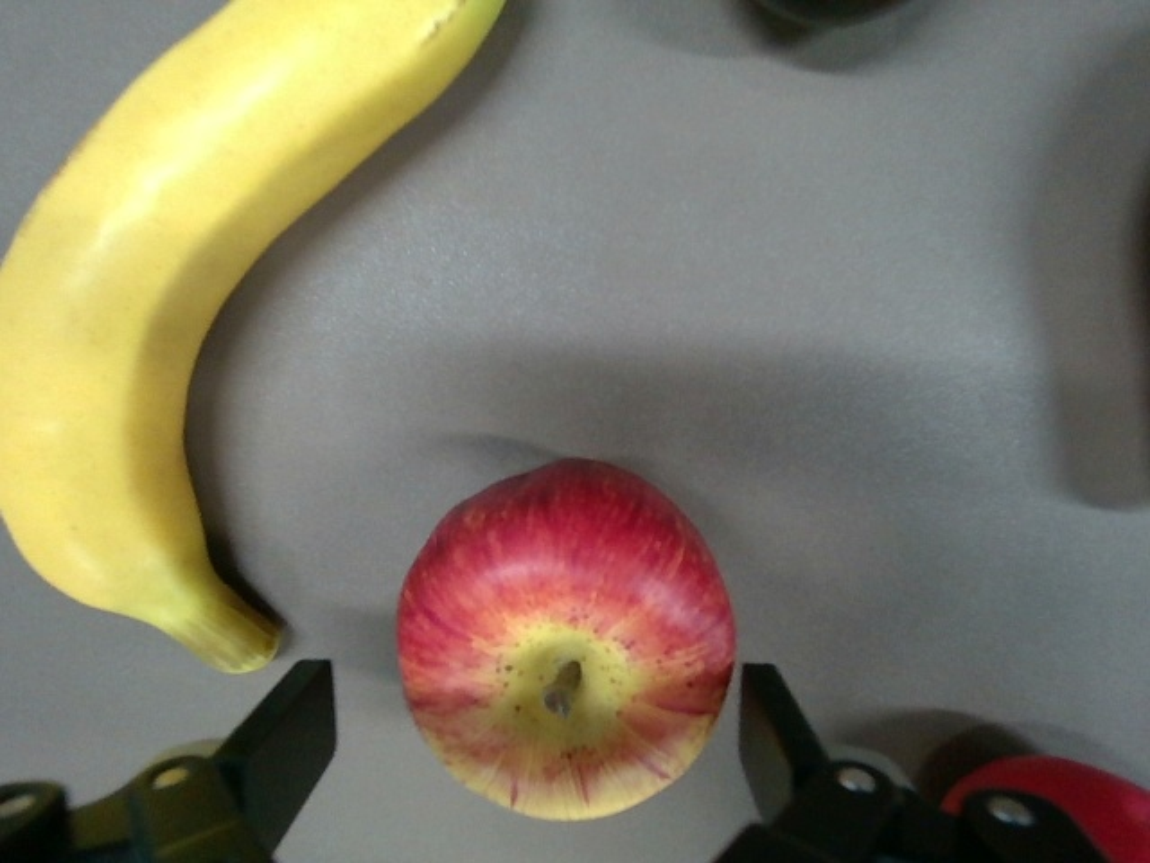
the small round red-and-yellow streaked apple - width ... 7 centimeters
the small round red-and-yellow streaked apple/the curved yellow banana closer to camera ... the small round red-and-yellow streaked apple
